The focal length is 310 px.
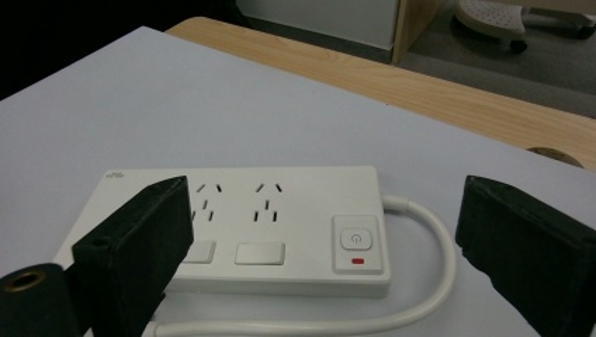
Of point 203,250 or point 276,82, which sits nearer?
point 203,250

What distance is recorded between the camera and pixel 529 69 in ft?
4.22

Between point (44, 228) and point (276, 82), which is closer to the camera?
point (44, 228)

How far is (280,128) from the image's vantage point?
0.961 feet

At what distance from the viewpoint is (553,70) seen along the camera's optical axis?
1.26 meters

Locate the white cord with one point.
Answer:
(449,253)

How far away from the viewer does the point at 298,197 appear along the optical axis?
0.21m

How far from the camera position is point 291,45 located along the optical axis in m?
0.43

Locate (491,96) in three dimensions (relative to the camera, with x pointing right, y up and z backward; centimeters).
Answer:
(20.9, 7.8, -32.7)

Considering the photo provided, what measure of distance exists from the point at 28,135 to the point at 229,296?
0.982 feet

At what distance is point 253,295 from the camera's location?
19.4cm

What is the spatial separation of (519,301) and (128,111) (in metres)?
0.37

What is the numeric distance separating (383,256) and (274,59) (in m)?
0.32

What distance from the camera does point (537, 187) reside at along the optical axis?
22.4cm

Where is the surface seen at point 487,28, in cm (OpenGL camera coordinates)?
(86.5, 63.7, -138.2)

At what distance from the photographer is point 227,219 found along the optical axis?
0.20m

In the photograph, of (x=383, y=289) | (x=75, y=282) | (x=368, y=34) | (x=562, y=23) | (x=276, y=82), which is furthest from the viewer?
(x=562, y=23)

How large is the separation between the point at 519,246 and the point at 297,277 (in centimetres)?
12.2
